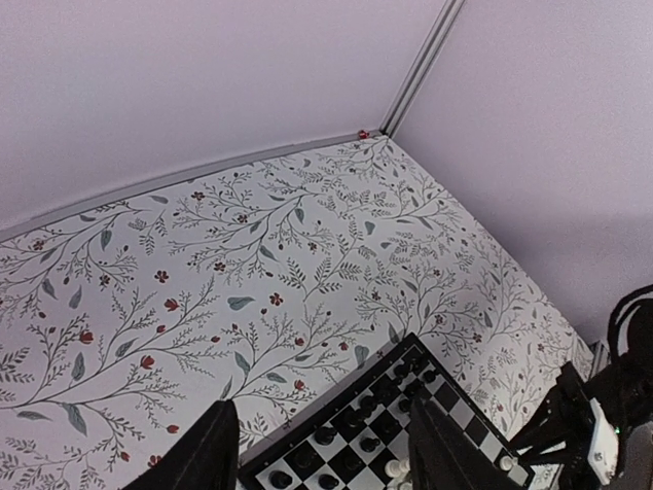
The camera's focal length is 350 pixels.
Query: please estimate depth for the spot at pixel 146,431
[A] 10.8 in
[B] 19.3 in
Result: A
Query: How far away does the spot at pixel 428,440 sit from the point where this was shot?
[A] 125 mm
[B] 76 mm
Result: B
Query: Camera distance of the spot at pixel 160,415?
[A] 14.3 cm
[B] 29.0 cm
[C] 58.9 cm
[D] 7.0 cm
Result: B
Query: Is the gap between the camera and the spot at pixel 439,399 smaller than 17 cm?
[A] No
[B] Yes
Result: A
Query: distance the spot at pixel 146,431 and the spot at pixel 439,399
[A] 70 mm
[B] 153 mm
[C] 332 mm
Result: C
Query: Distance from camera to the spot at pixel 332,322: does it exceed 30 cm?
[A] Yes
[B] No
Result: A
